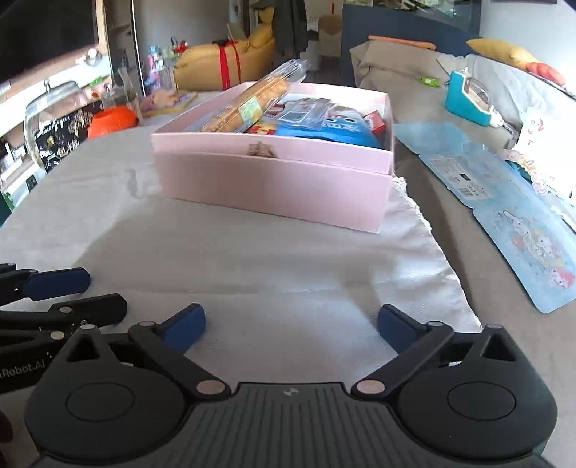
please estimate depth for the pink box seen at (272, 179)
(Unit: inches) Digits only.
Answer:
7.7
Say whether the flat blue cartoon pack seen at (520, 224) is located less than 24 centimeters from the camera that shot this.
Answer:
no
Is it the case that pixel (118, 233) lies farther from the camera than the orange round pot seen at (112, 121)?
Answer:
no
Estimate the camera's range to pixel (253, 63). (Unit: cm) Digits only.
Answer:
156.0
